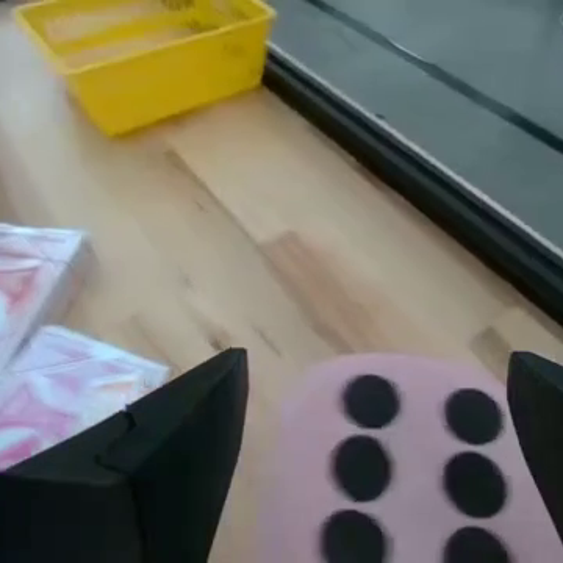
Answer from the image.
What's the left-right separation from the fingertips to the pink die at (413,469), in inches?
0.9 inches to the right.

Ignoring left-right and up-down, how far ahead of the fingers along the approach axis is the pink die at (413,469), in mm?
75 millimeters.

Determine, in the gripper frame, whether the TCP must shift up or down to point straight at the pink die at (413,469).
Down.

